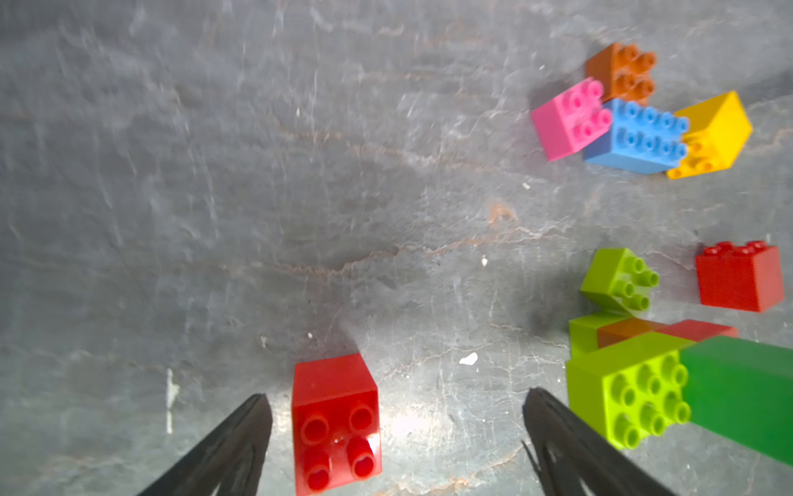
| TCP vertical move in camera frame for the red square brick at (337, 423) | Down |
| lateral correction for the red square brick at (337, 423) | Left |
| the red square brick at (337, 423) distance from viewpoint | 10 cm |
